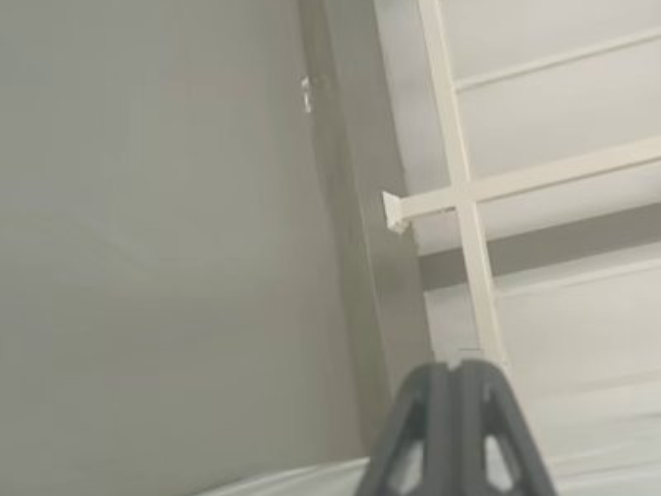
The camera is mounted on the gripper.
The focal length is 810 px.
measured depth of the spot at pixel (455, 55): 139.4 centimetres
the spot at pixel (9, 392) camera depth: 73.8 centimetres
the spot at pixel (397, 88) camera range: 144.7 centimetres
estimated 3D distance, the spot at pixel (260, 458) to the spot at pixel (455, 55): 76.0 centimetres
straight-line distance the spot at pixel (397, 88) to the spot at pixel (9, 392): 90.5 centimetres
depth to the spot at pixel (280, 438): 108.3 centimetres
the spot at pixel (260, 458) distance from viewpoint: 103.4 centimetres
